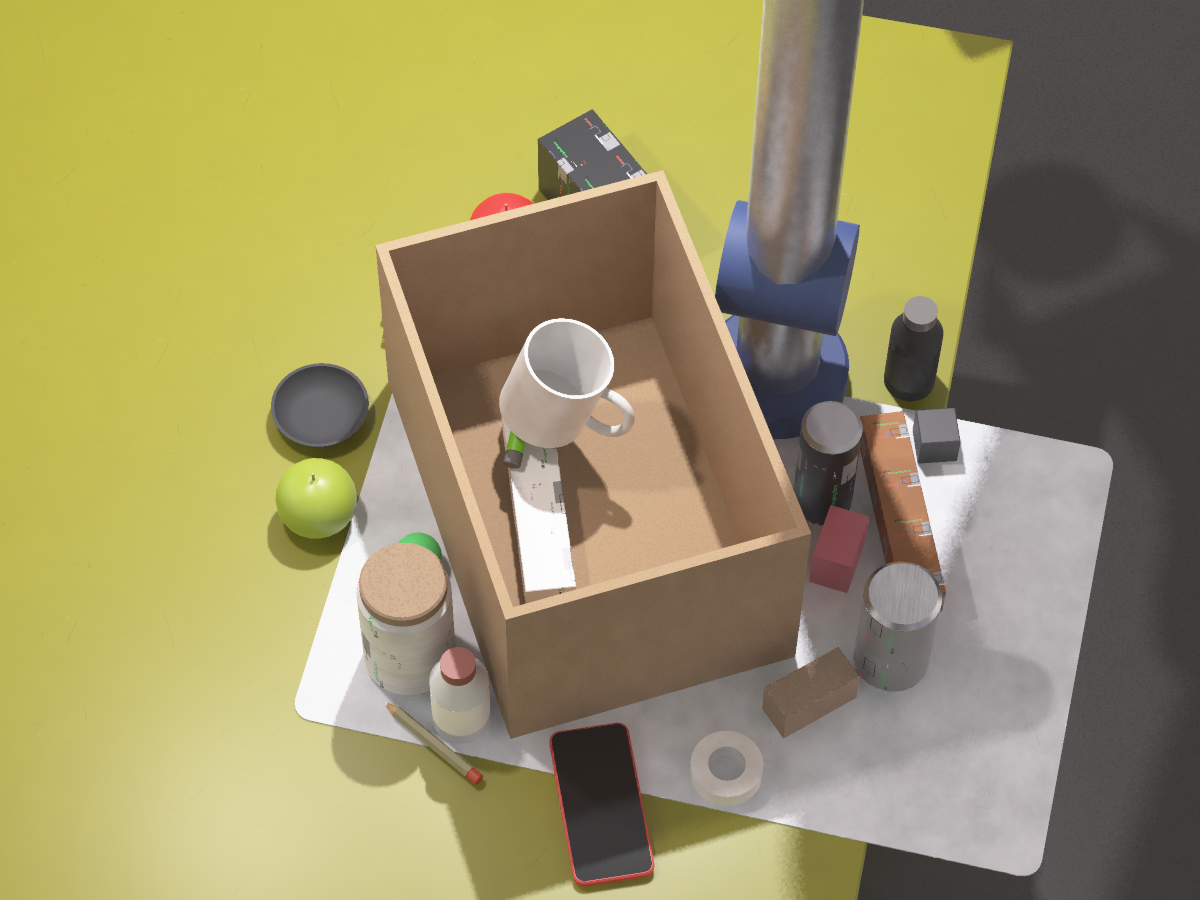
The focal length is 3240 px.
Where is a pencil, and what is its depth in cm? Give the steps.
Location: (435, 744)
Opposite edges: (384, 702), (480, 781)
Size in the image = sqrt((480 - 384)^2 + (781 - 702)^2) = 124 px
Physical size: about 11.2 cm
Depth = focal length * physical size / size in the image = 3240 * 11.2 / 124 = 292.6 cm
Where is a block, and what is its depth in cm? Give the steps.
Location: (838, 549)
Opposite edges: (825, 586), (851, 511)
Size in the image = sqrt((851 - 825)^2 + (586 - 511)^2) = 79 px
Physical size: about 7.0 cm
Depth = focal length * physical size / size in the image = 3240 * 7.0 / 79 = 287.1 cm
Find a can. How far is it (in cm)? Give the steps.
Location: (827, 459)
Opposite edges: (797, 459), (856, 467)
Size in the image = sqrt((856 - 797)^2 + (467 - 459)^2) = 60 px
Physical size: about 5.2 cm
Depth = focal length * physical size / size in the image = 3240 * 5.2 / 60 = 280.8 cm
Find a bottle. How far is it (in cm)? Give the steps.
Location: (460, 696)
Opposite edges: (430, 696), (488, 693)
Size in the image = sqrt((488 - 430)^2 + (696 - 693)^2) = 58 px
Physical size: about 4.9 cm
Depth = focal length * physical size / size in the image = 3240 * 4.9 / 58 = 273.7 cm
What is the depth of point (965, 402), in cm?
374.7
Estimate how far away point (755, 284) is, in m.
2.772
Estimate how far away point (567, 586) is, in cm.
281.6
